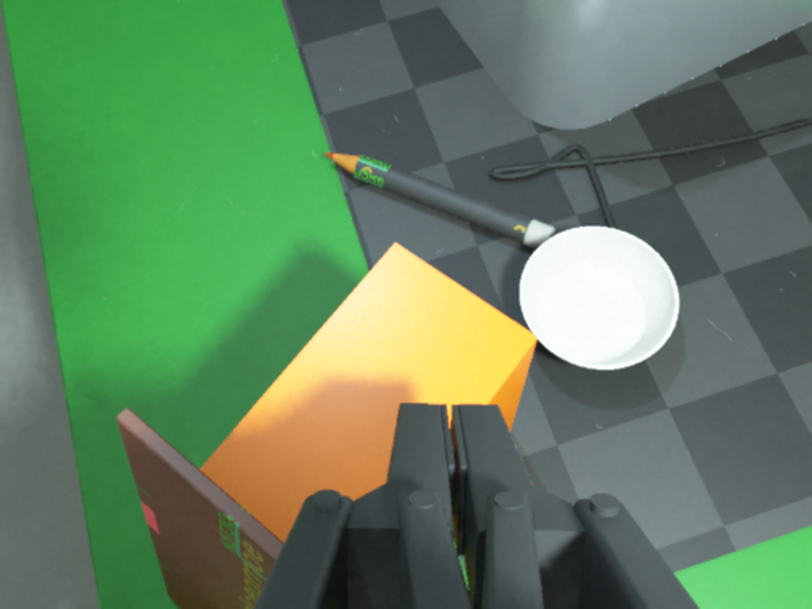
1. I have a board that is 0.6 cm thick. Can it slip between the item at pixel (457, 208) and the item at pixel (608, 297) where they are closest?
Yes
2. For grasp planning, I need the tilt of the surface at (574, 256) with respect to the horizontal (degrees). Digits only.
62
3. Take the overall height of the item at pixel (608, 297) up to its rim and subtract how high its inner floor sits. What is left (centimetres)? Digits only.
1.9
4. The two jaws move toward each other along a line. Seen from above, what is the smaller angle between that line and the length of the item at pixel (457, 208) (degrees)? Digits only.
26
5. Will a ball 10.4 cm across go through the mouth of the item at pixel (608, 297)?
No
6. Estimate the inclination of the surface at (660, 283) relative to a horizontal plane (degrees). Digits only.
70
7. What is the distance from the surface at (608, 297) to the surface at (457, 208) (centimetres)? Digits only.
8.3
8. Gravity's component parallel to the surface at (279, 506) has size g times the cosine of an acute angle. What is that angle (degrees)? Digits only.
90
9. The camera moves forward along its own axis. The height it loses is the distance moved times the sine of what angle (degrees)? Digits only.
66
